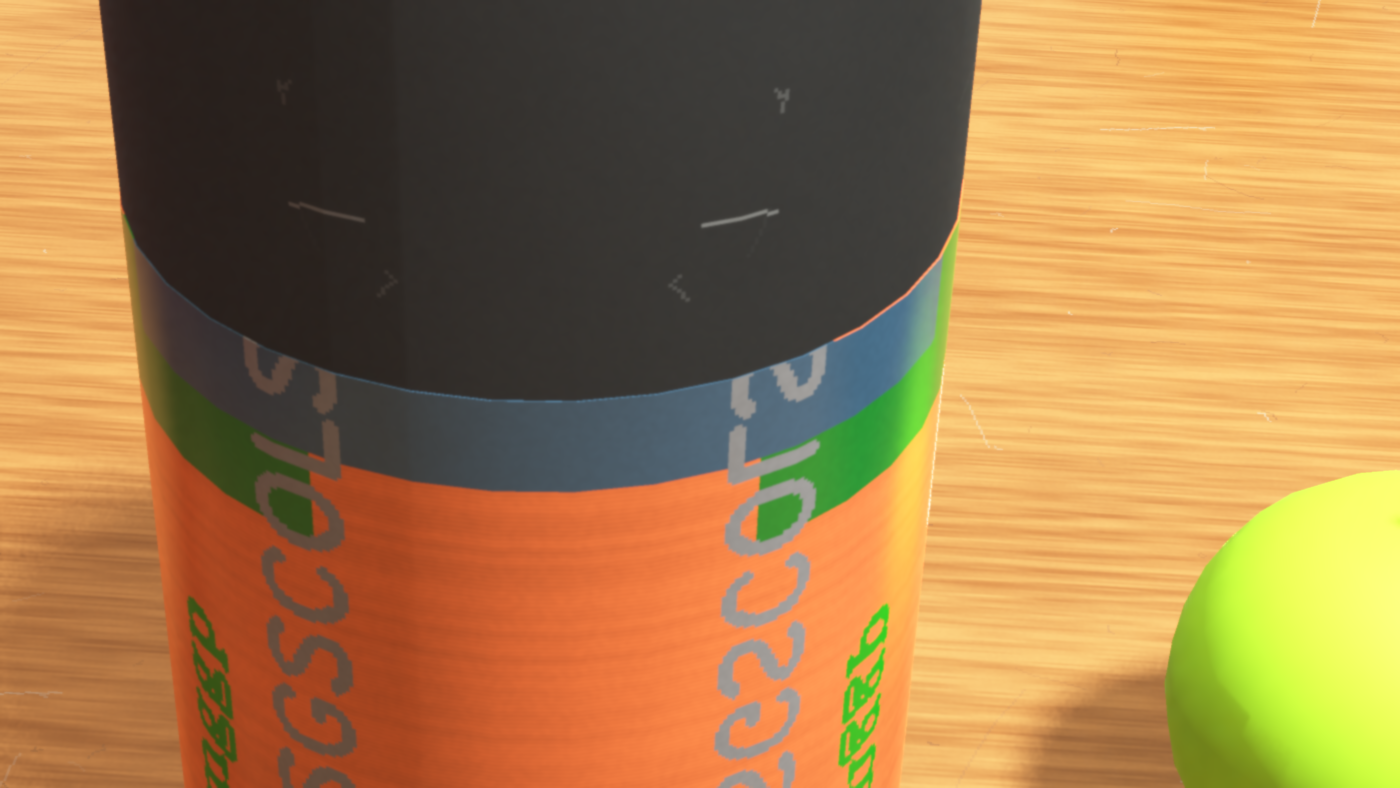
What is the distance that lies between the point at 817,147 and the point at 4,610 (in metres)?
0.246

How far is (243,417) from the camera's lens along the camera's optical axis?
0.223m

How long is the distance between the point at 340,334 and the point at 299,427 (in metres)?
0.012

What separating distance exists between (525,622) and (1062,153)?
1.098 ft

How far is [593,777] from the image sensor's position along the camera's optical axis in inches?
9.32

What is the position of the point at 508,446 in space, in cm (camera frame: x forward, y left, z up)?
(21.4, 1.5, -0.4)

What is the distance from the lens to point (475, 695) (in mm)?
231

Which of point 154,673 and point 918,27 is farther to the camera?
point 154,673

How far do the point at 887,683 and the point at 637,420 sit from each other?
5.5cm

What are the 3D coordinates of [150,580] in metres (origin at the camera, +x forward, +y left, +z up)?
(0.424, 0.087, -0.030)

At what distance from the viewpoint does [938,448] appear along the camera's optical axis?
0.459 m

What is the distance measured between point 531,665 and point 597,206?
0.152ft

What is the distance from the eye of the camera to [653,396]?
21.3 cm

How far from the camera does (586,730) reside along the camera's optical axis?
233mm

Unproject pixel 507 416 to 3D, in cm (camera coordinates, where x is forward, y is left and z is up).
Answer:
(21.3, 1.5, -0.2)

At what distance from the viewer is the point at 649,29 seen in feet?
0.636

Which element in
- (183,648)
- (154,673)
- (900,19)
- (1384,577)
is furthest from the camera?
(154,673)

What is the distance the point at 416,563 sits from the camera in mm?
223

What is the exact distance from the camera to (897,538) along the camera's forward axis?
0.805 feet

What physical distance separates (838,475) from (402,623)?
3.9 centimetres

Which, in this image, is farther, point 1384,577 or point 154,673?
point 154,673

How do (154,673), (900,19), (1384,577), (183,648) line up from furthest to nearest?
(154,673) > (1384,577) > (183,648) > (900,19)

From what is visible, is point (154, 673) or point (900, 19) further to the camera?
point (154, 673)
